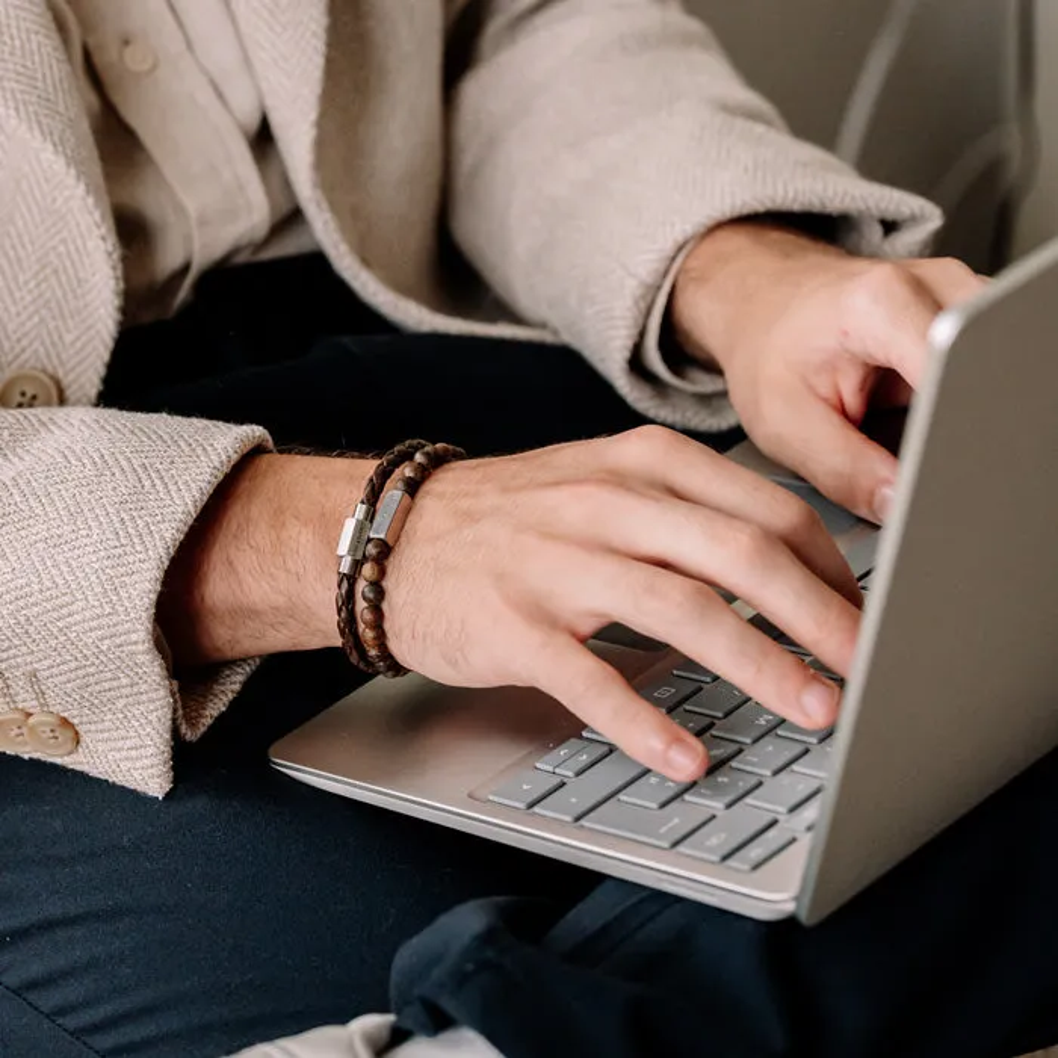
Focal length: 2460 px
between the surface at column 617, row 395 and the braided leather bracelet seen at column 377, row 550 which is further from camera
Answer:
the surface at column 617, row 395
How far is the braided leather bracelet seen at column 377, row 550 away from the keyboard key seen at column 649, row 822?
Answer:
5.2 inches
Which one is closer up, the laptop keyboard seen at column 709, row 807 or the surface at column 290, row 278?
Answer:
the laptop keyboard seen at column 709, row 807
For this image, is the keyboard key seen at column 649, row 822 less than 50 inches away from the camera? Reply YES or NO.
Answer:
YES
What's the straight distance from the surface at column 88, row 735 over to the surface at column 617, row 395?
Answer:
12.1 inches
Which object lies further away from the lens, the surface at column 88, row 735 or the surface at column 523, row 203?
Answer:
the surface at column 523, row 203
